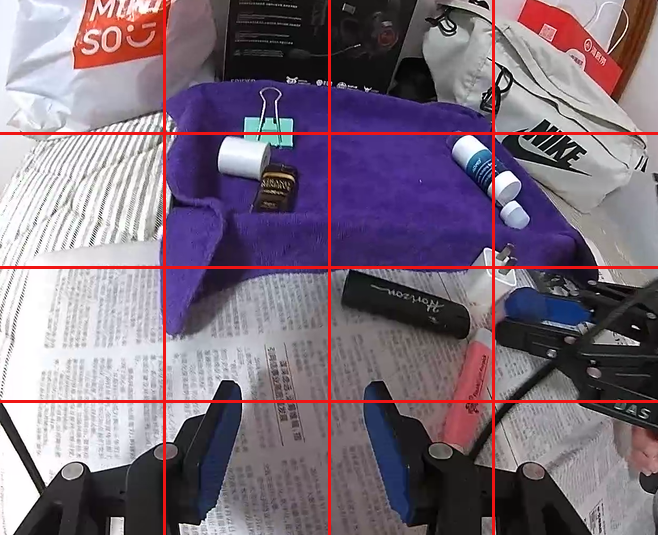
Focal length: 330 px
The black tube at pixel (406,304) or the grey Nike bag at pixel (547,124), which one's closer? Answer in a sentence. The nearer one is the black tube.
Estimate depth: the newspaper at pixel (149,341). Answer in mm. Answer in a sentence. The newspaper at pixel (149,341) sits about 141 mm away.
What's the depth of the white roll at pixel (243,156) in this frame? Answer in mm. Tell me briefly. Roughly 210 mm from the viewpoint.
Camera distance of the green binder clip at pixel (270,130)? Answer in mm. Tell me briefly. Roughly 255 mm from the viewpoint.
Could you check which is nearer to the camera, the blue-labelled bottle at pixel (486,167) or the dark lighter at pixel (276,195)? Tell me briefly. Closer: the dark lighter
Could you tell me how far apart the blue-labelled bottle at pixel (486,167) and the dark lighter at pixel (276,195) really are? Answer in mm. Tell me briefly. Straight line: 208 mm.
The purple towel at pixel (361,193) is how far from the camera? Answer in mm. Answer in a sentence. The depth is 244 mm.
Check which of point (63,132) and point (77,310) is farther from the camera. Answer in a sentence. I'd go with point (63,132).
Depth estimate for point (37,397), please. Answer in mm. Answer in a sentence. It's 103 mm away.
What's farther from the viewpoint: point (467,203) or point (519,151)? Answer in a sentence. Point (519,151) is the more distant one.
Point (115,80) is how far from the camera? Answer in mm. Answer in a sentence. It's 216 mm away.
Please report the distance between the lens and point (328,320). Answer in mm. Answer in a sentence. The depth is 173 mm.
